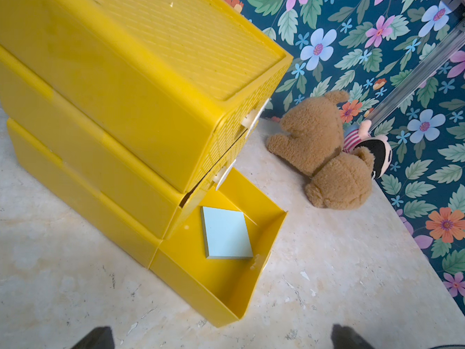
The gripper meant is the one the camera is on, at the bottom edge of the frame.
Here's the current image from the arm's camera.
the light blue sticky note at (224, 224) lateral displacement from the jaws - left by 3 mm
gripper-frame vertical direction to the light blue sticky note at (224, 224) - down
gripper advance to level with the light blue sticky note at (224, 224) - 254 mm
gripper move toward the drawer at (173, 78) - left by 32 mm, up by 89 mm, forward by 94 mm
